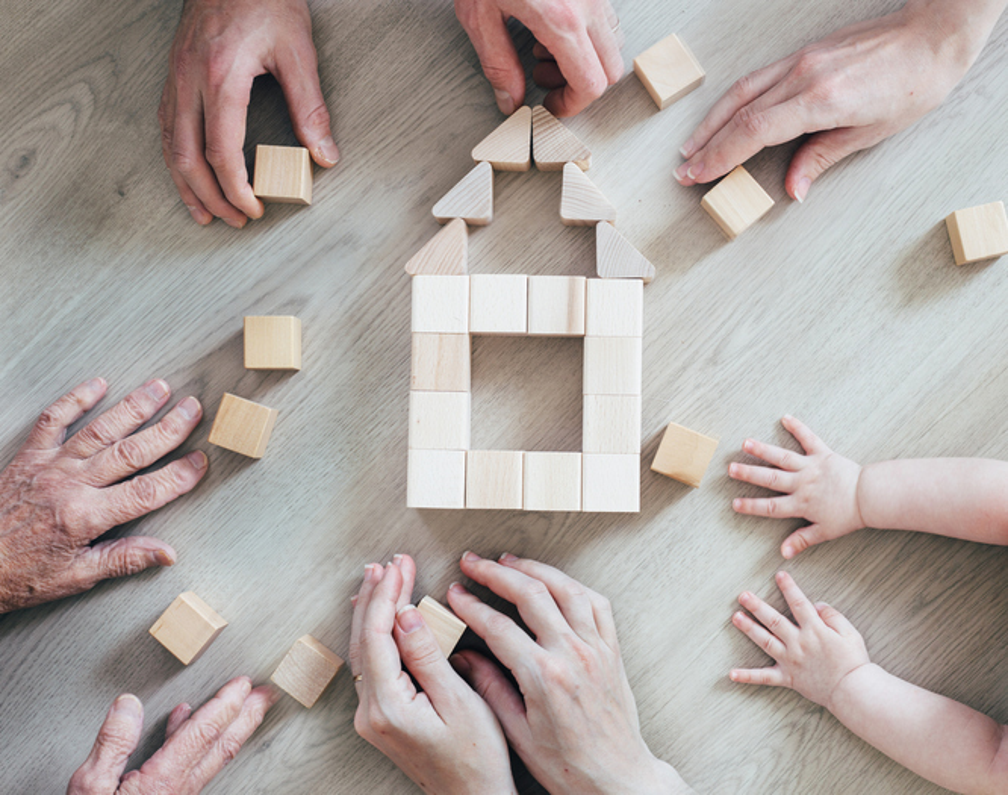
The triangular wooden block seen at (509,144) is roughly 1.3 in across.
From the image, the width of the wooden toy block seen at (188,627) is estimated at 1.5 in.
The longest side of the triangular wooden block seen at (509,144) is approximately 1.8 in.
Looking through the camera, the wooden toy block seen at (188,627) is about 21.6 in away.
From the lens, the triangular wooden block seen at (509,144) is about 21.3 in away.
